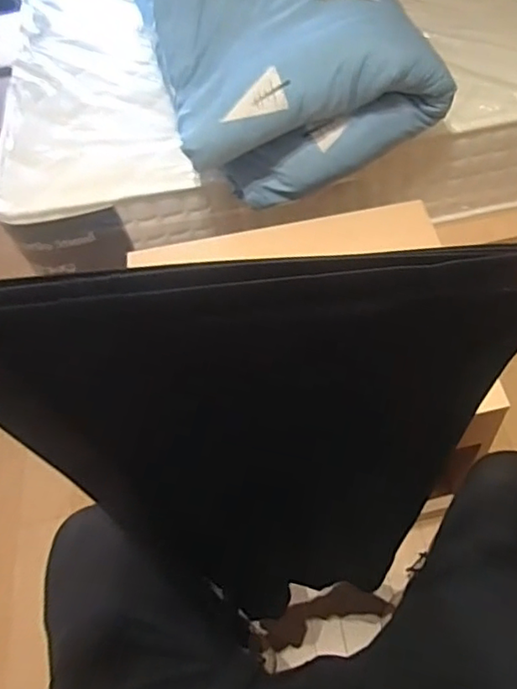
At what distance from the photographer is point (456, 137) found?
1.022 m

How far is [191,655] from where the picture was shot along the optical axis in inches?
22.97

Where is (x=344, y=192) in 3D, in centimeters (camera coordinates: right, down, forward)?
(17.8, -30.7, 109.8)

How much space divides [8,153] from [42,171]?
0.148 metres

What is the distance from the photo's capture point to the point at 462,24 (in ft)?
3.894

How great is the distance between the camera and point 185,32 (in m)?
0.945

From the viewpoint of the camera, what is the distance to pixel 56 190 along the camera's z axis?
106.3cm

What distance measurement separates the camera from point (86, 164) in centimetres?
106.7

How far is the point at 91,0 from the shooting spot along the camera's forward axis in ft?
5.347

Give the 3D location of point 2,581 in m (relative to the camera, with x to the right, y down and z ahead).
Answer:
(-0.465, 0.439, 1.220)

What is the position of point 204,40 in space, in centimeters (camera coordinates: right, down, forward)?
(-8.1, -50.6, 93.2)

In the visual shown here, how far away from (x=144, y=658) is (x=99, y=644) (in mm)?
51

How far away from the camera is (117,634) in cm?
59.7

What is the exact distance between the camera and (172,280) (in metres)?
0.237
